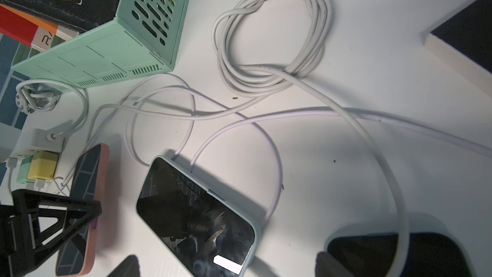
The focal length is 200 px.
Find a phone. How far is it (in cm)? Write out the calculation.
Pixel: (210, 235)
Edge pixels: (174, 255), (217, 195)
Apparent size = sqrt((217 - 174)**2 + (255 - 195)**2) = 74 px
Actual size ~ 7.0 cm
Distance = focal length * actual size / apparent size = 200 * 7.0 / 74 = 18.9 cm
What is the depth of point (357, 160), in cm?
15.8
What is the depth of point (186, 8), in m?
0.310
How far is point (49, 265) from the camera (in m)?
0.312
